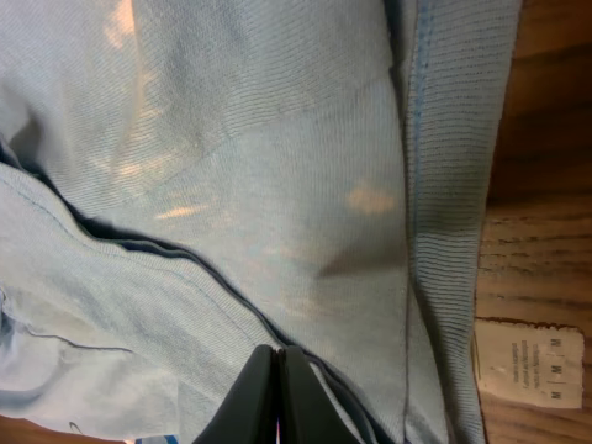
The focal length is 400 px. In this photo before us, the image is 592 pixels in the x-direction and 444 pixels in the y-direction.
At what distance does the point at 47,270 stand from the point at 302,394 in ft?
0.461

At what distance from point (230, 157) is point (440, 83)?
53mm

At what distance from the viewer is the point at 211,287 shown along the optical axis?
0.132 meters

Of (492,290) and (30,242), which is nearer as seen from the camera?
(492,290)

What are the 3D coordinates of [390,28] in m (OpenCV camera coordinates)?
(0.019, -0.038, 0.080)

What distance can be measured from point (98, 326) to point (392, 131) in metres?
0.146

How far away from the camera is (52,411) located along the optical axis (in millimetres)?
236

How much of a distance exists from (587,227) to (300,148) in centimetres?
6.3

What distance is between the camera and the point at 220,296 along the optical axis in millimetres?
132

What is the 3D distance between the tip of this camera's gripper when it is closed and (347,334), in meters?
0.030

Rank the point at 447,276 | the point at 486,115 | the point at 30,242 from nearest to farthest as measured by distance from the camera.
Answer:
the point at 486,115 < the point at 447,276 < the point at 30,242

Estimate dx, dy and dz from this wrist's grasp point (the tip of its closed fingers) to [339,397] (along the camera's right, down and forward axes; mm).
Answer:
(19, 22, 35)

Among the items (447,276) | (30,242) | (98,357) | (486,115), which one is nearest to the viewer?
(486,115)

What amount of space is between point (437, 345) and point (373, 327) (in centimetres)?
1.8

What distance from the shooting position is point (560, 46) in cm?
7.3

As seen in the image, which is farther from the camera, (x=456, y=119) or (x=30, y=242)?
(x=30, y=242)

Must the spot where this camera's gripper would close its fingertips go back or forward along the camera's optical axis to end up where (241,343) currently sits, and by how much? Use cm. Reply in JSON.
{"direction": "forward", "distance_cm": 4.2}

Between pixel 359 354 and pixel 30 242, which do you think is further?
pixel 30 242

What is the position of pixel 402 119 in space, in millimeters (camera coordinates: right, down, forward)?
(23, -22, 87)

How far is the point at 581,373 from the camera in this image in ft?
0.329

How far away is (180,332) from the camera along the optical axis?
0.492 ft

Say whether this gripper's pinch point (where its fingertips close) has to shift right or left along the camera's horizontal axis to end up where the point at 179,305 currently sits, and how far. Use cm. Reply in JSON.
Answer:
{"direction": "left", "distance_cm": 3.7}

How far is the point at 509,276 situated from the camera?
3.81 inches

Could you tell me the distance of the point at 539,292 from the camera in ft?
0.314

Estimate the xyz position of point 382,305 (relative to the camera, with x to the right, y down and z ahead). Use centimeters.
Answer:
(2.4, 2.3, 11.0)

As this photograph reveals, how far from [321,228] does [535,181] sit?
0.048m

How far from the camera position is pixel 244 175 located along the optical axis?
0.347 feet
